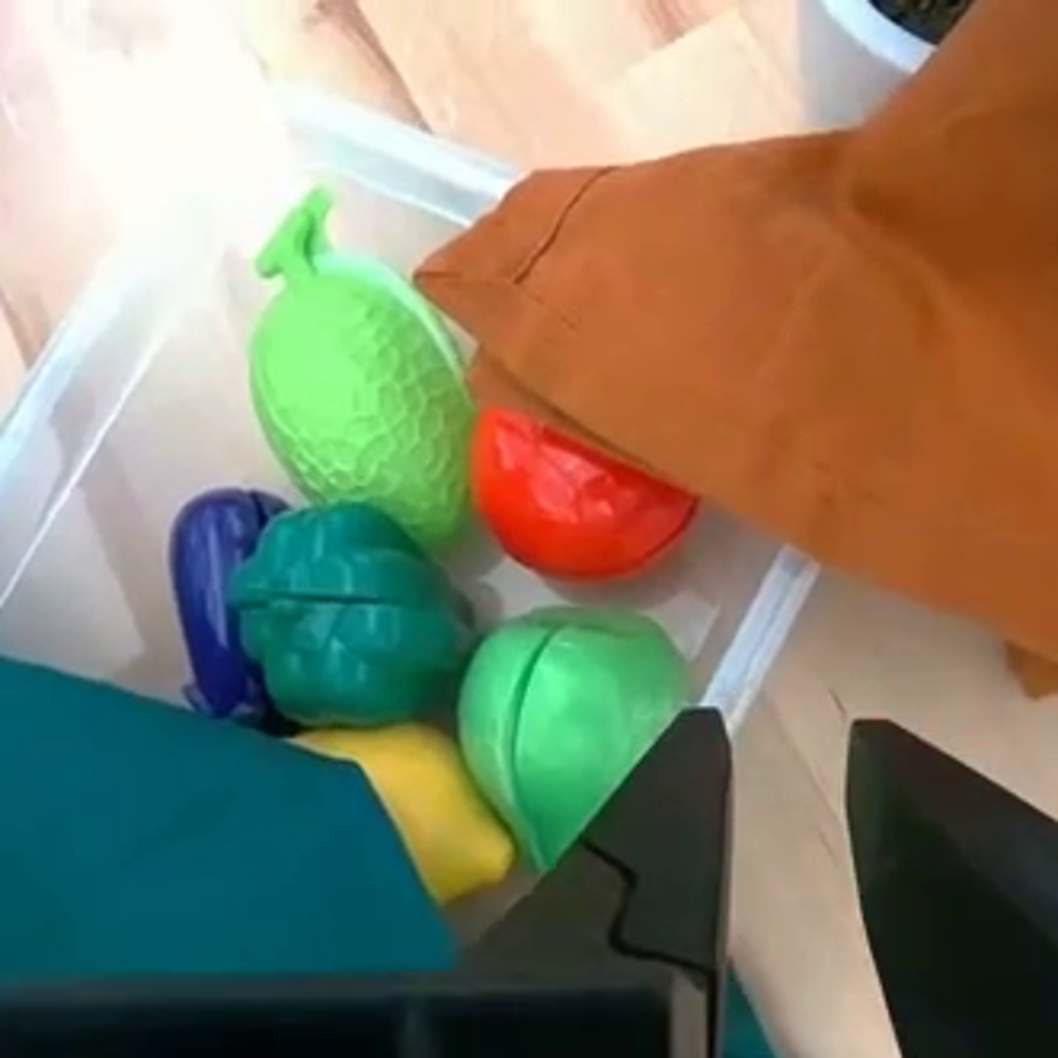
How far does the lumpy green toy vegetable at column 353, row 618 lie from the point of view of this shot?
0.218 m
What's the z-distance of the small knobbly green toy vegetable at column 359, row 397 from the camera?
0.238 m
Looking at the picture, what's the actual width of the lumpy green toy vegetable at column 353, row 618?
0.047 m
